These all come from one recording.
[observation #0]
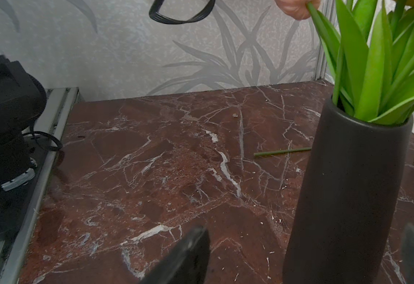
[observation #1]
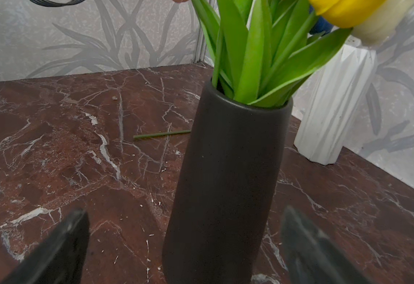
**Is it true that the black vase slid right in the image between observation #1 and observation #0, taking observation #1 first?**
yes

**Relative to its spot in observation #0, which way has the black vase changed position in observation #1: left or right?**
left

